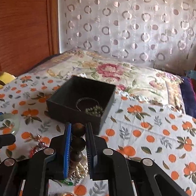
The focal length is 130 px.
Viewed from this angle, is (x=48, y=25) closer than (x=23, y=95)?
No

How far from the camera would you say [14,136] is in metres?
0.146

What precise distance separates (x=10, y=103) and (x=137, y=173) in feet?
1.258

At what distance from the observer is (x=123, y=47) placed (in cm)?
197.3

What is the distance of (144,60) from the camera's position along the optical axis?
1982 mm

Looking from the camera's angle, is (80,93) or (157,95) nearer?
(80,93)

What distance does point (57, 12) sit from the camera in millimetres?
1874

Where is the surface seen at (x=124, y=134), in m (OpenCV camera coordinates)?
(0.060, 0.081, 0.277)

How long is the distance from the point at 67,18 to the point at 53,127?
2278 mm

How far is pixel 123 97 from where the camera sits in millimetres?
384

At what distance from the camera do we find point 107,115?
12.54 inches

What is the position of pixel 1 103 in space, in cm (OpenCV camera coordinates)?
(-29.6, 2.1, 31.3)

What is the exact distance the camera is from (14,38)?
0.803 meters

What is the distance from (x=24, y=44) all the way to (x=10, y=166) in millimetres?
1184

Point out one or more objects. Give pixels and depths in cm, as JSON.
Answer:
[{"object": "floral quilt", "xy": [121, 73], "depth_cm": 115.4}, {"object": "limp beads", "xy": [78, 142], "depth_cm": 11.1}]

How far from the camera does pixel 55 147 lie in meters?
0.082

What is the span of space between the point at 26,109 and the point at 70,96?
12.8cm

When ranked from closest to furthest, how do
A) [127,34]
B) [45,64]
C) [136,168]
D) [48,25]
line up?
[136,168], [45,64], [48,25], [127,34]
